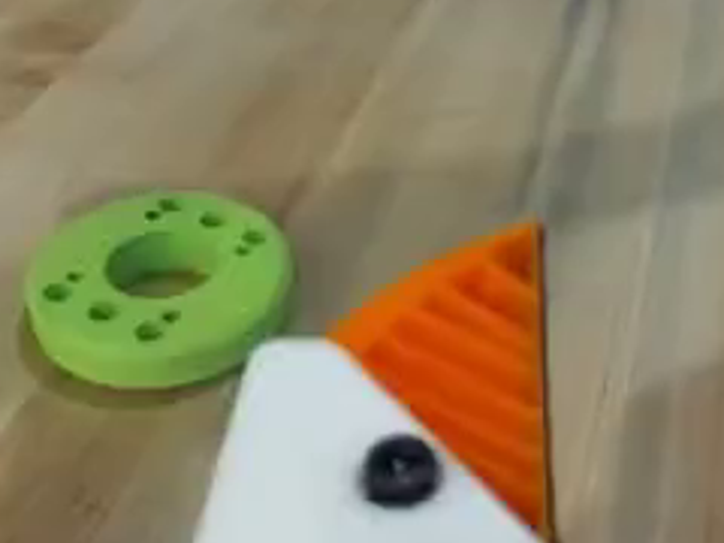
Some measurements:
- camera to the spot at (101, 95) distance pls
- 522 millimeters, roughly.
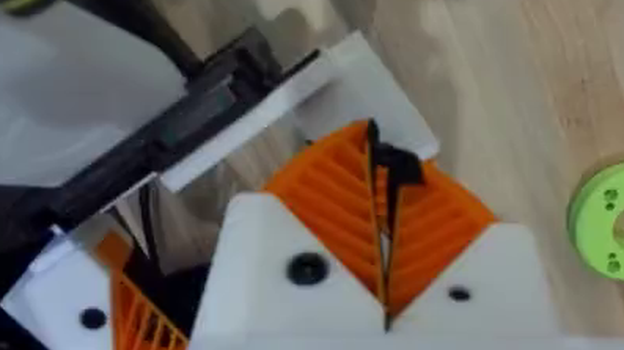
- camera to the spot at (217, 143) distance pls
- 202 millimeters, roughly.
